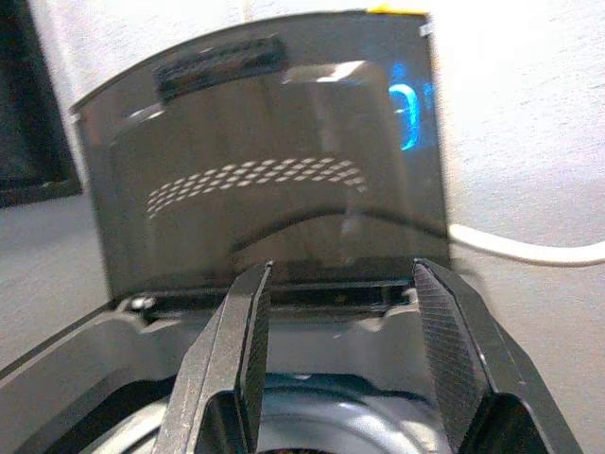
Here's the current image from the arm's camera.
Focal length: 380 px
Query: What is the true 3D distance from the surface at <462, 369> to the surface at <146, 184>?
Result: About 46 cm, straight-line.
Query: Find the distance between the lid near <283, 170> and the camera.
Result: Somewhere near 41 cm.
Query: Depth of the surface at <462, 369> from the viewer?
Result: 8 cm, roughly.
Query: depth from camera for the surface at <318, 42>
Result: It's 36 cm away.
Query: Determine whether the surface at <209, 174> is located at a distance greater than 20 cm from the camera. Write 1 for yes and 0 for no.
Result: 1
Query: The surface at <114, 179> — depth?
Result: Maybe 48 cm.
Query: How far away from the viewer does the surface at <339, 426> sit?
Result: Somewhere near 42 cm.
